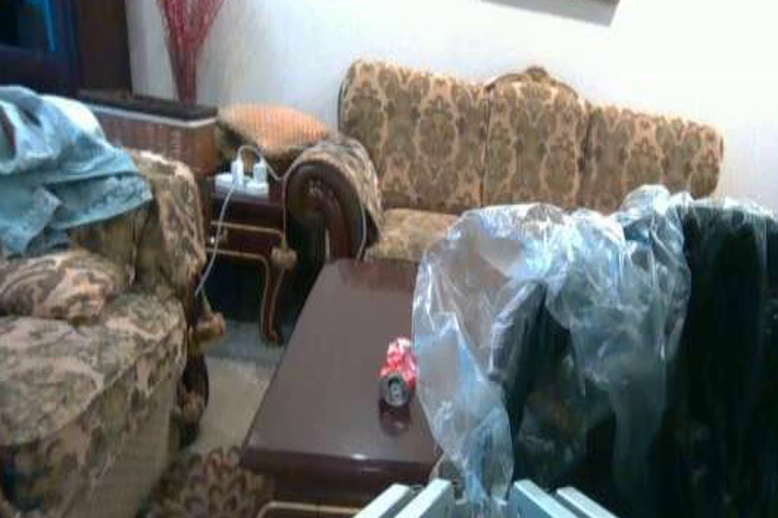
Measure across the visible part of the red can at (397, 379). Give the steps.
True size ≈ 13.1 cm
Edges: (397, 339), (397, 406)
Size in pixels = 406 − 339 = 67 px
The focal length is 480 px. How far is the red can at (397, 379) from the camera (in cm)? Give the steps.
Distance from the camera = focal length × true size ÷ size in pixels = 480 × 13.1 ÷ 67 = 93.9 cm
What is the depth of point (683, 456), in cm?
23.2
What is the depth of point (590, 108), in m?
2.548
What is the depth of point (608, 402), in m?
0.197
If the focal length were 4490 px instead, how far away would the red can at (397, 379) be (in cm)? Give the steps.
Distance from the camera = focal length × true size ÷ size in pixels = 4490 × 13.1 ÷ 67 = 877.9 cm
